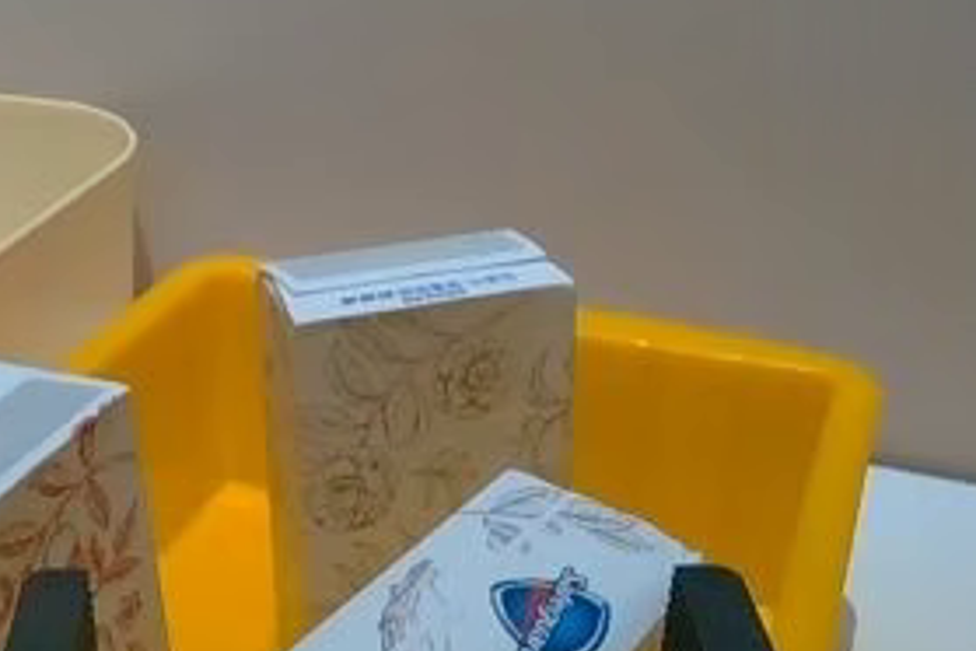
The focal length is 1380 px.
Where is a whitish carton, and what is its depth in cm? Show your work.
Pixel: (414, 358)
Edge pixels: (271, 445), (564, 429)
Size in the image = sqrt((564 - 271)**2 + (445 - 429)**2) = 293 px
Real size ~ 6.3 cm
Distance from the camera = focal length * real size / size in the image = 1380 * 6.3 / 293 = 29.7 cm
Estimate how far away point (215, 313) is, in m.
0.370
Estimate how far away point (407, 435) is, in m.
0.286
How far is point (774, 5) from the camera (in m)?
0.370
